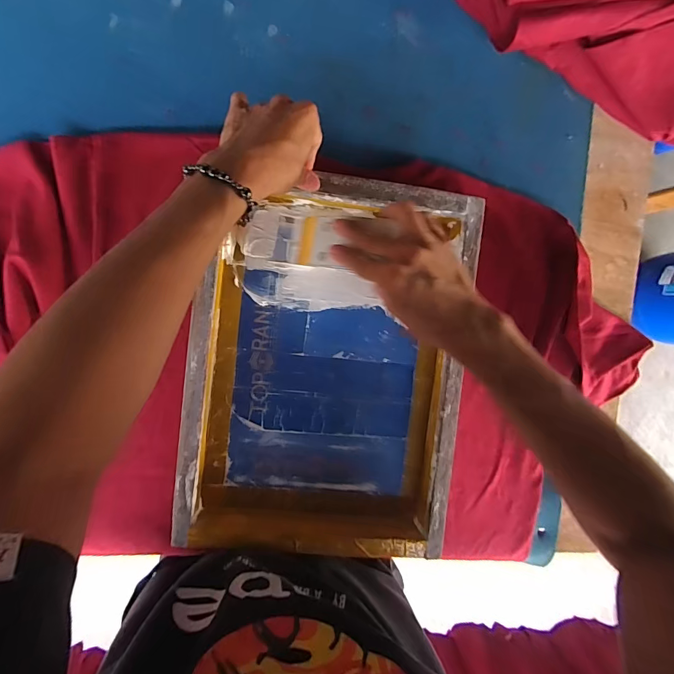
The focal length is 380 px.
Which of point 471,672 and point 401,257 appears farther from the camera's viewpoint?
point 471,672

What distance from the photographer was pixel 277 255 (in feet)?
1.38

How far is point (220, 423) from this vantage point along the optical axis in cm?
43.0

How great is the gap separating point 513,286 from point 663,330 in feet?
4.02

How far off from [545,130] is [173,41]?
0.43m

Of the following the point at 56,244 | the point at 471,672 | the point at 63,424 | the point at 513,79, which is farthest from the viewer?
the point at 471,672

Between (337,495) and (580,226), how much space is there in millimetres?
439

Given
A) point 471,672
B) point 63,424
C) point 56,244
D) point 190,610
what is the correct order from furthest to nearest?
point 471,672, point 56,244, point 190,610, point 63,424

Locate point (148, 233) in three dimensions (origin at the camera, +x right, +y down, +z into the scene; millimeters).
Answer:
(-115, -63, 223)

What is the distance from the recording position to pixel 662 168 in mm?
1513

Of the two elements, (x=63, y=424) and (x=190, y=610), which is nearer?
(x=63, y=424)

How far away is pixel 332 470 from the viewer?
1.497ft

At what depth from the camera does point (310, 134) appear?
313 millimetres

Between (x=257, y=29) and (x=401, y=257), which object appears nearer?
(x=401, y=257)

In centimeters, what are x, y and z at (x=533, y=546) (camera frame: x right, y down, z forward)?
(25.2, 26.9, 52.0)

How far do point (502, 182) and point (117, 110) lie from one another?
440mm

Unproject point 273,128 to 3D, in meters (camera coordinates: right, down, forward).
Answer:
(-0.051, -0.166, 0.290)

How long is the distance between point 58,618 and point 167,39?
48.6 centimetres

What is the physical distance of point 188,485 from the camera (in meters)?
0.39

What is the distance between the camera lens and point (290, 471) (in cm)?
44.7

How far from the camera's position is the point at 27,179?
0.36 m

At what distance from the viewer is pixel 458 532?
1.621ft

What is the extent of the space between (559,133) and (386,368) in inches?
13.83
